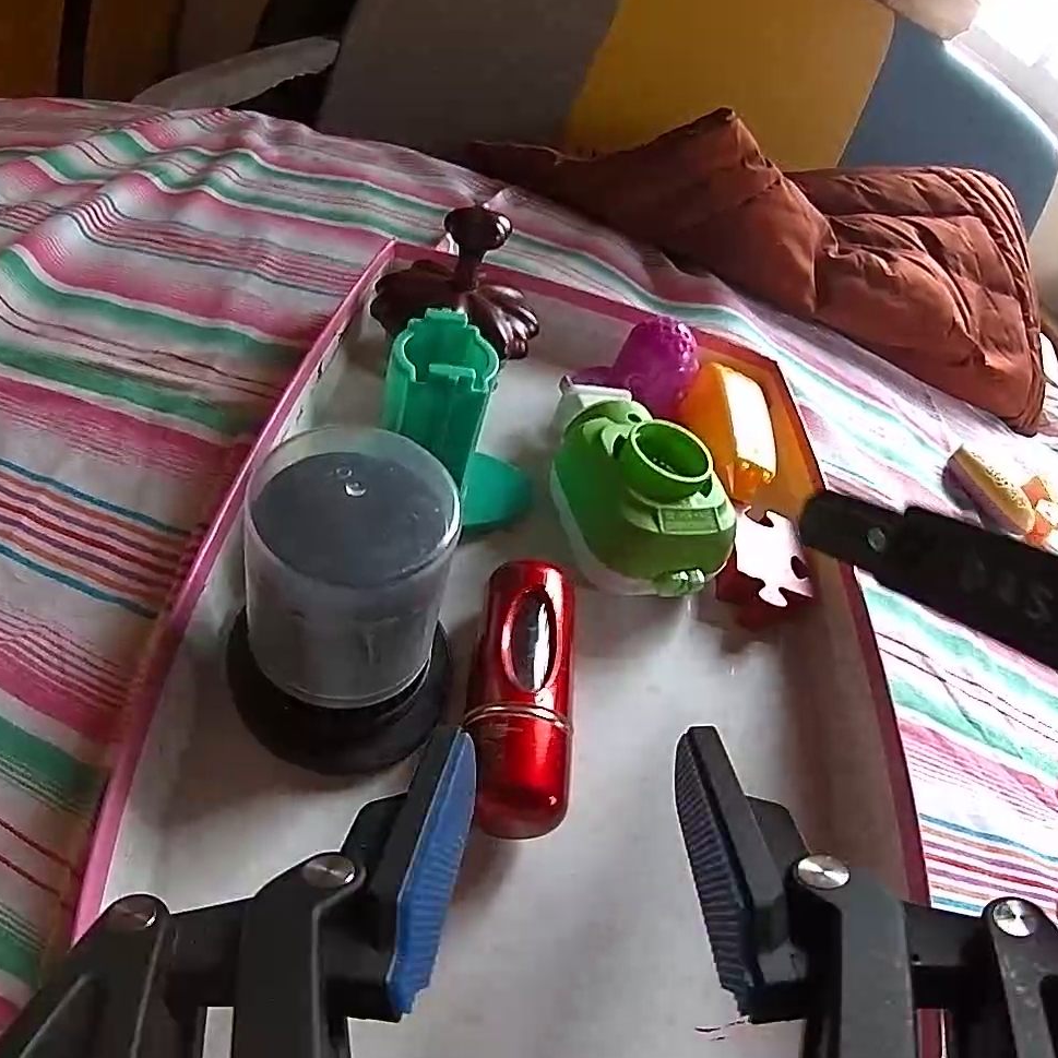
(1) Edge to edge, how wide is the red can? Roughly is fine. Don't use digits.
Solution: Two centimetres.
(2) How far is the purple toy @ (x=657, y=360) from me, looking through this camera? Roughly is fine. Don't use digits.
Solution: Twenty-five centimetres.
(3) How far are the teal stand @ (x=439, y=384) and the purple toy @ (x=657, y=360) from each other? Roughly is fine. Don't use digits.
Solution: Twelve centimetres.
